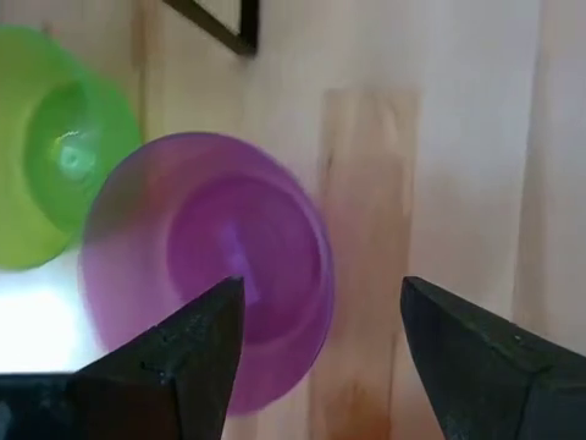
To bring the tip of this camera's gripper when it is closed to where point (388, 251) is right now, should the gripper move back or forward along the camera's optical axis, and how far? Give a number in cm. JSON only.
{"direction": "forward", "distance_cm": 7.1}

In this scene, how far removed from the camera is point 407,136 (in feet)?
0.575

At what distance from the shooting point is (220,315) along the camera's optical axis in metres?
0.082

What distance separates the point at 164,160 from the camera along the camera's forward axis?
0.202 m

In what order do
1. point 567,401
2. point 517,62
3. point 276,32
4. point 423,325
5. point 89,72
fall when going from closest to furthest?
point 567,401, point 423,325, point 517,62, point 276,32, point 89,72

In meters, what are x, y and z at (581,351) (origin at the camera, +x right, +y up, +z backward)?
(0.118, -0.054, -0.161)

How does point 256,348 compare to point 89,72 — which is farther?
point 89,72

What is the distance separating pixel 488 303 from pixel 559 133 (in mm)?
75

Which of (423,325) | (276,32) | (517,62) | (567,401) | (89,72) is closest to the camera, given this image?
(567,401)

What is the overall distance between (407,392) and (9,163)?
0.258m

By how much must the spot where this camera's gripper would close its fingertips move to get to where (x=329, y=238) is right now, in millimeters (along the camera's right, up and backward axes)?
(8, 11, -79)

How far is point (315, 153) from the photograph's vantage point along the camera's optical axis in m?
0.188

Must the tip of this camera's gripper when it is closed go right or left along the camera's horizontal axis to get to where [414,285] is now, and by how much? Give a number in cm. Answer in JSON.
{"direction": "right", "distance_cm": 2.2}

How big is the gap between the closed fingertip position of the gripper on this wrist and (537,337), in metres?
0.052

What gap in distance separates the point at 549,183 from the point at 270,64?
0.438 ft

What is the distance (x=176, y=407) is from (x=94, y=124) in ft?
0.675

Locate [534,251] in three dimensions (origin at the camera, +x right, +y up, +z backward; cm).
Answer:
(10.0, -1.3, -16.4)

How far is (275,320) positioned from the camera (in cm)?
19.7

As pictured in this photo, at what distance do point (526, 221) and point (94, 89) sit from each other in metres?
0.228

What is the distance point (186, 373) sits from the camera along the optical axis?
6.3cm

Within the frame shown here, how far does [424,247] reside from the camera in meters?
0.176

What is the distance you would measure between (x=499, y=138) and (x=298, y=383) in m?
0.146

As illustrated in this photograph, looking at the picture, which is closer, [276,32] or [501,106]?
[501,106]

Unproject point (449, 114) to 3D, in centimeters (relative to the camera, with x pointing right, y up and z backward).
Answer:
(6.7, 4.5, -17.0)

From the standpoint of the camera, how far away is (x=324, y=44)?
0.601ft

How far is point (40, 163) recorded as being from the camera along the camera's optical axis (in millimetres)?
235

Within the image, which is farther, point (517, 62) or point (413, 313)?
point (517, 62)
